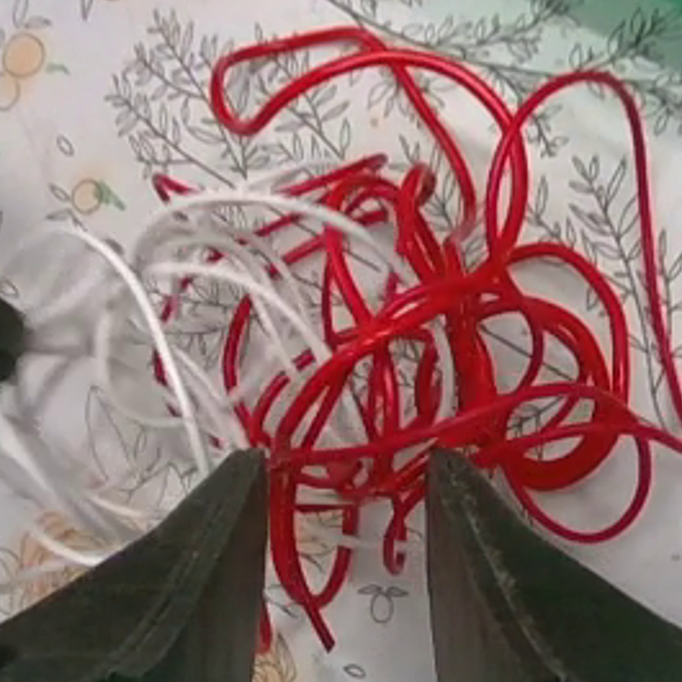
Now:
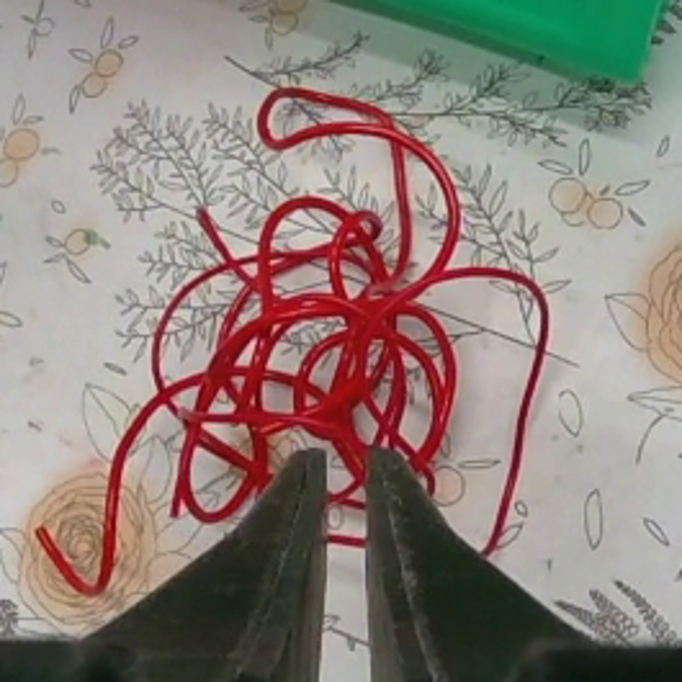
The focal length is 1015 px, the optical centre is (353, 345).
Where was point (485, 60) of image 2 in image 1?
[633, 1]
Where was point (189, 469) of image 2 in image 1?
hidden
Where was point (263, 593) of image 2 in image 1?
on the gripper
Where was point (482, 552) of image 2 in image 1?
on the gripper
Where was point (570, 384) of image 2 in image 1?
out of view
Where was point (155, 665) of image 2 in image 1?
on the gripper
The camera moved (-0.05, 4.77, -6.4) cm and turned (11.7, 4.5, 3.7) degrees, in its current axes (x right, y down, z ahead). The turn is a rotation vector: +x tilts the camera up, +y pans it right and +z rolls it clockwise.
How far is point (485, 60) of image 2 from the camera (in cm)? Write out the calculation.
In image 1: (633, 1)
Lens distortion: small
Corrected for the turn = (633, 1) rotated by (-11.7, -4.5, -3.7) degrees = (523, 210)
Parallax in y = 210 - 60 = 150 px
Pixels from centre = 210 - 345 = -135 px
Depth = (focal length × move down - pixels from centre × move ahead) / parallax = (1015 × 4.77 - (-135) × (-6.4)) / 150 = (4841.55 - 864) / 150 = 3977.55 / 150 = 26.5 cm
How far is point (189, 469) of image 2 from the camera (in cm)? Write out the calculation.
In image 1: hidden, so can't triangulate
Estimated depth ≈ 25.1 cm
